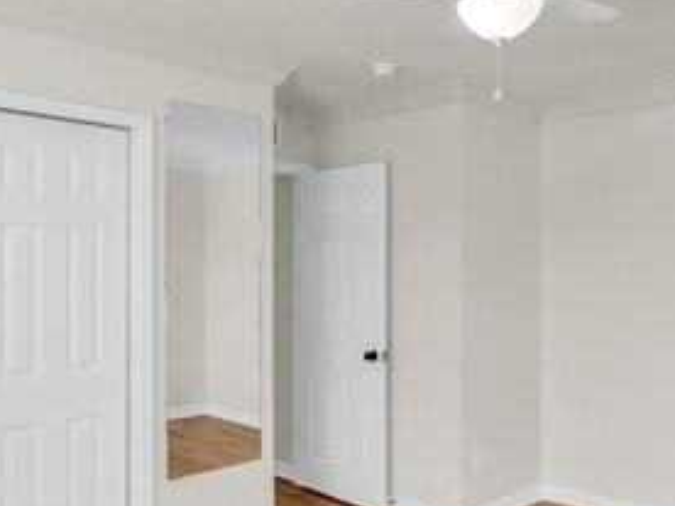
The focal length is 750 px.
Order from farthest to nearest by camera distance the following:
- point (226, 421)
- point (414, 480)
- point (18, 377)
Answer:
1. point (414, 480)
2. point (226, 421)
3. point (18, 377)

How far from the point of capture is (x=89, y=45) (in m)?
3.23

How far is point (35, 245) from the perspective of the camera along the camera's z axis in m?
3.15

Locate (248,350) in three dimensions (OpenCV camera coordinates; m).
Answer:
(-0.45, 0.50, 3.81)

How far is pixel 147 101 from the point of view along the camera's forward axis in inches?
135

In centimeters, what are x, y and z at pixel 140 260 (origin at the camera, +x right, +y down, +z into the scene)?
(-87, 4, 339)

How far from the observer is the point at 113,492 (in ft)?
11.0

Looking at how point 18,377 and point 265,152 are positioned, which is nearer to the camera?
point 18,377

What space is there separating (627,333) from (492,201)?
3.72 feet

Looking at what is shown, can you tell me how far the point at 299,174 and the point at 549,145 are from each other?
1.64 meters

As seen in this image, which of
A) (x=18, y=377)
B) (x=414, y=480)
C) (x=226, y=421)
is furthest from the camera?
(x=414, y=480)

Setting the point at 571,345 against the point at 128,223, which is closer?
the point at 128,223

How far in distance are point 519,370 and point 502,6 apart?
9.79 ft

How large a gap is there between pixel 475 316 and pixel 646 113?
1567 mm

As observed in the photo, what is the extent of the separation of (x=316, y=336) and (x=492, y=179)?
4.96 feet

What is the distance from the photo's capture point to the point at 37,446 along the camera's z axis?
3.14 m

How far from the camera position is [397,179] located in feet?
14.9

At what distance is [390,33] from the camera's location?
3.29m

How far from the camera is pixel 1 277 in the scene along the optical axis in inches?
120

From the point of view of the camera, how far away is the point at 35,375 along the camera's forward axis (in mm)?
3137

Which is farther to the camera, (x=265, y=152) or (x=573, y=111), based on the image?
(x=573, y=111)

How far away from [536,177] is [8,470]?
11.2ft

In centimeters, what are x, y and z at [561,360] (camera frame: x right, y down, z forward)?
(144, 69, 468)
